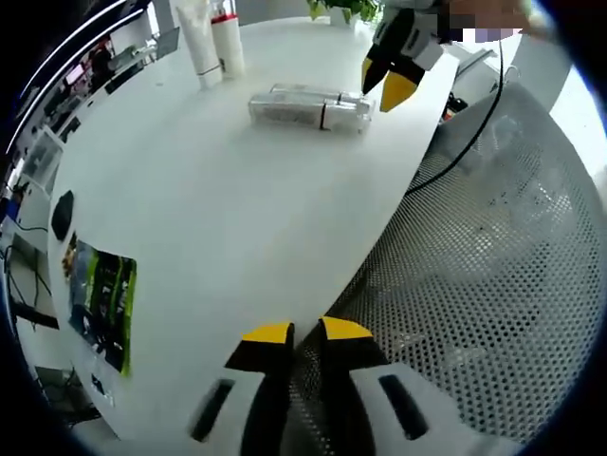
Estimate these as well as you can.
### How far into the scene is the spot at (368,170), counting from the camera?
Maybe 17.9 centimetres.

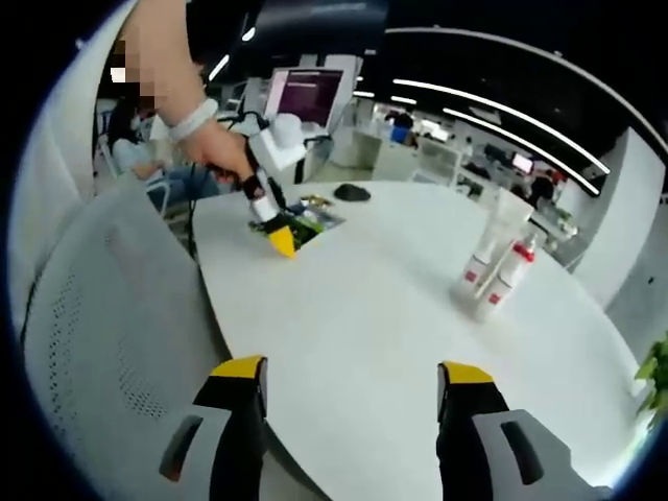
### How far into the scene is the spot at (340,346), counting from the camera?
Maybe 22.8 centimetres.

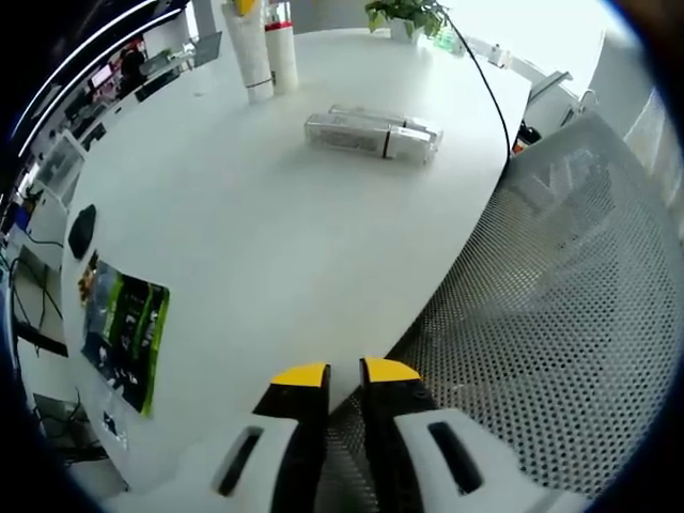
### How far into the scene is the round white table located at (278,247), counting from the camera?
Maybe 16.2 centimetres.

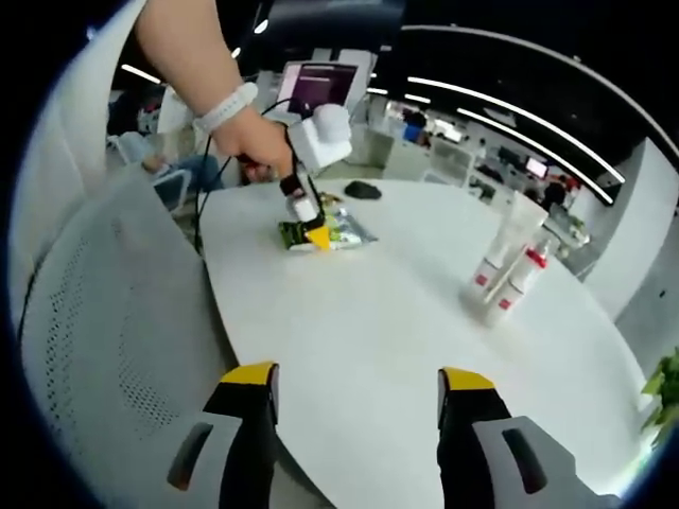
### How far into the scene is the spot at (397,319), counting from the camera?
Maybe 27.3 centimetres.

